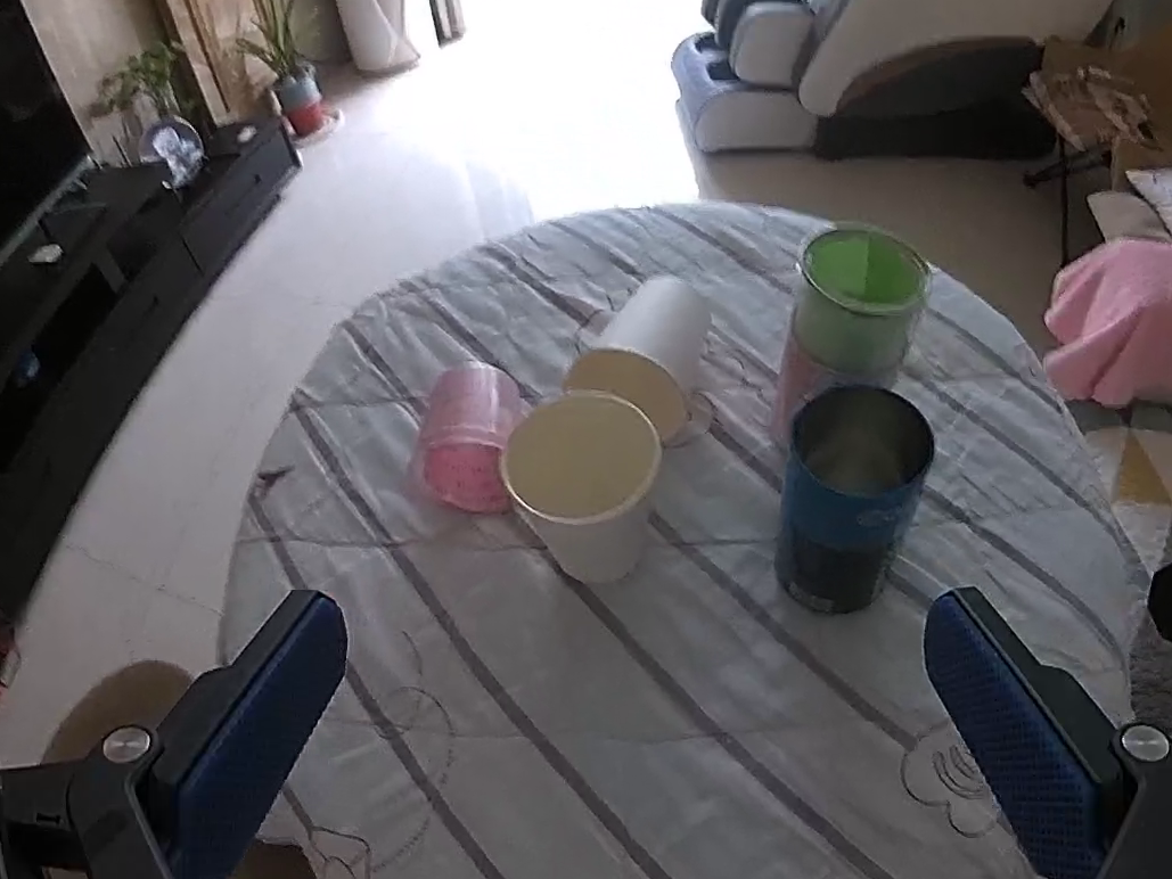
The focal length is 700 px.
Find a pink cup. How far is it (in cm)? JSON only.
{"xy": [470, 435], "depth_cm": 36.4}
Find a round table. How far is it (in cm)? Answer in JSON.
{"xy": [647, 758], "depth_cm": 30.8}
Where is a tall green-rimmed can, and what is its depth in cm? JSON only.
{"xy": [857, 314], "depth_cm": 31.4}
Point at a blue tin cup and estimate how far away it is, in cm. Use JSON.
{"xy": [851, 498], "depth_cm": 27.5}
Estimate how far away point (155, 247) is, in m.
1.443
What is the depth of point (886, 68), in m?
1.580
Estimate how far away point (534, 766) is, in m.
0.308
